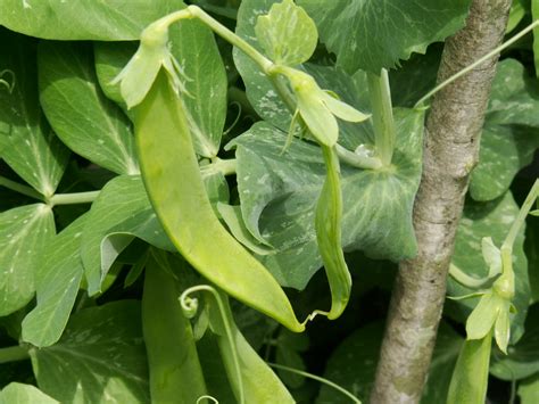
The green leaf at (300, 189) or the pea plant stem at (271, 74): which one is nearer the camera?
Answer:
pea plant stem
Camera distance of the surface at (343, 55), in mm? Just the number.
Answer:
409
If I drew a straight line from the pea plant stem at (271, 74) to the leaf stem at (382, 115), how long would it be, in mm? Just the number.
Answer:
80
